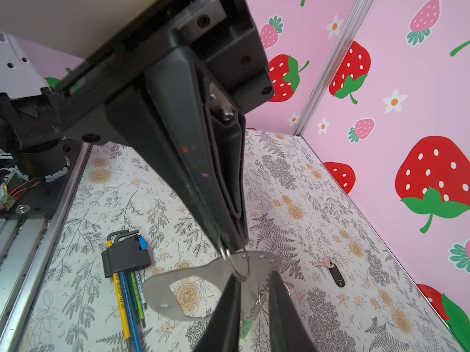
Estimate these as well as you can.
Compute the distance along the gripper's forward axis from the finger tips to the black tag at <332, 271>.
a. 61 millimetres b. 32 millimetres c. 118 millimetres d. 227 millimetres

d

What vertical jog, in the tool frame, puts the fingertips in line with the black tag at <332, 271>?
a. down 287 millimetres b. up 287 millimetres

a

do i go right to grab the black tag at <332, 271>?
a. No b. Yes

b

